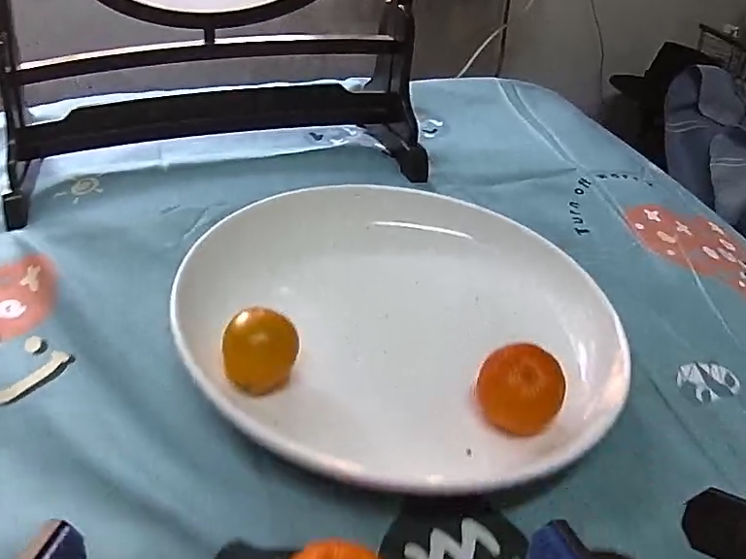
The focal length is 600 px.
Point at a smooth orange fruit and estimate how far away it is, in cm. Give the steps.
Position in the image: (523, 377)
Endpoints: (520, 344), (520, 435)
Apparent size = 435 - 344 = 91 px
Actual size: about 4.5 cm
Depth = focal length * actual size / apparent size = 600 * 4.5 / 91 = 29.7 cm
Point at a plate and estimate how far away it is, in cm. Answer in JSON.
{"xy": [398, 288], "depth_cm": 37.4}
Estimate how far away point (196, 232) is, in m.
0.411
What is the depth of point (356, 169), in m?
0.509
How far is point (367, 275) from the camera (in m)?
0.382
